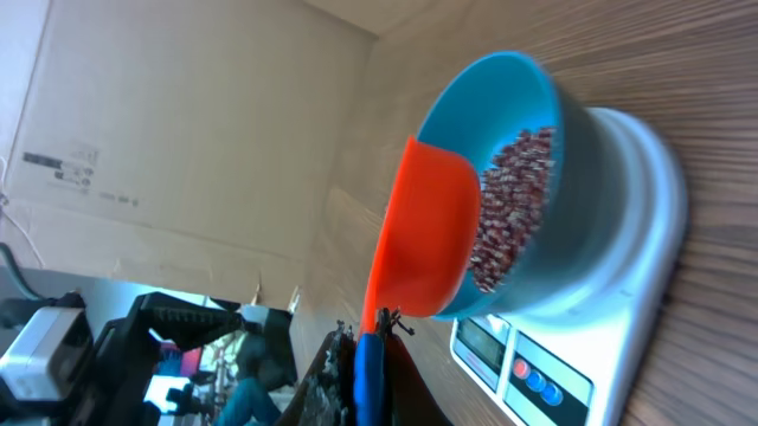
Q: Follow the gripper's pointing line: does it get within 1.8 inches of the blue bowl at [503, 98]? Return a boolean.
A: false
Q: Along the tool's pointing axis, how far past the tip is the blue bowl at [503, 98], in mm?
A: ~208 millimetres
